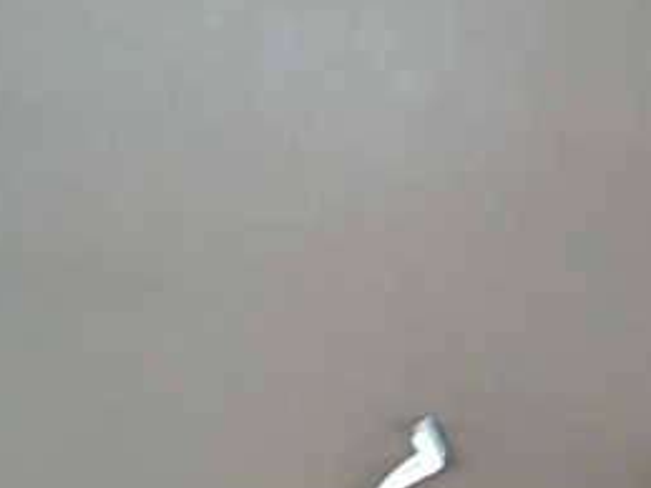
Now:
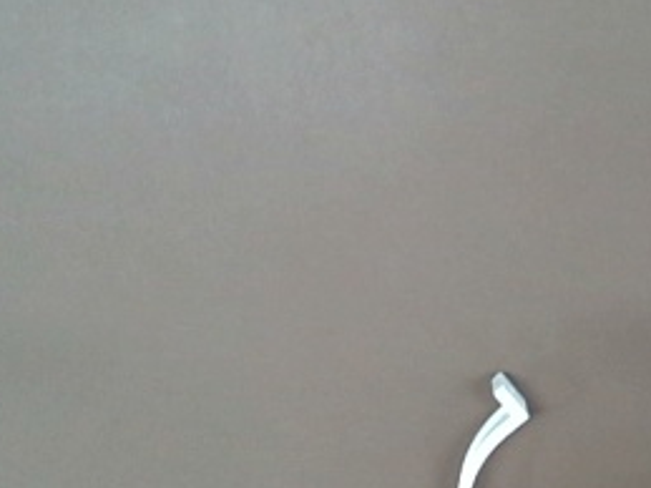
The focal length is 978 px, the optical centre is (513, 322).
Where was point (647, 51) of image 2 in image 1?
[634, 152]
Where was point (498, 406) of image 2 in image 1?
[416, 451]
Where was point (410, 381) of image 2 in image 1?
[341, 405]
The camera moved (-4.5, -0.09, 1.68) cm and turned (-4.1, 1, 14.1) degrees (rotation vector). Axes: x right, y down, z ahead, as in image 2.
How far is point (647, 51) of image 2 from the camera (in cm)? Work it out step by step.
In image 1: (634, 152)
Lens distortion: small
Without the rotation = (634, 152) rotated by (4.1, -1, -14.1) degrees = (564, 57)
Parallax in x = 564 - 647 = -83 px
Pixels from centre = 564 - 513 = 51 px
Depth = (focal length * move right - pixels from centre * move ahead) / parallax = (978 * (-4.5) - 51 * 1.68) / (-83) = (-4401 - 85.68) / (-83) = -4486.68 / (-83) = 54.1 cm
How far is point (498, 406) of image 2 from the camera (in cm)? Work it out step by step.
In image 1: (416, 451)
Lens distortion: small
Without the rotation = (416, 451) rotated by (4.1, -1, -14.1) degrees = (425, 403)
Parallax in x = 425 - 498 = -73 px
Pixels from centre = 425 - 513 = -88 px
Depth = (focal length * move right - pixels from centre * move ahead) / parallax = (978 * (-4.5) - (-88) * 1.68) / (-73) = (-4401 - (-147.84)) / (-73) = -4253.16 / (-73) = 58.3 cm
